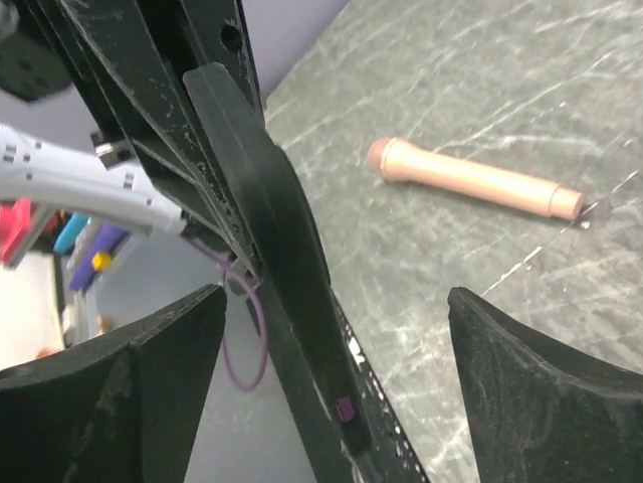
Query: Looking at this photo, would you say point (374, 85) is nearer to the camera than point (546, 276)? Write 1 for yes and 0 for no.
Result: 0
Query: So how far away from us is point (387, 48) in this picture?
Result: 59.5 cm
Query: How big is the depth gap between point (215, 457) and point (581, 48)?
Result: 16.5 cm
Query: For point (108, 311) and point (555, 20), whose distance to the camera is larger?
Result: Point (108, 311)
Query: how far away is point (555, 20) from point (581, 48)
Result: 5.1 cm
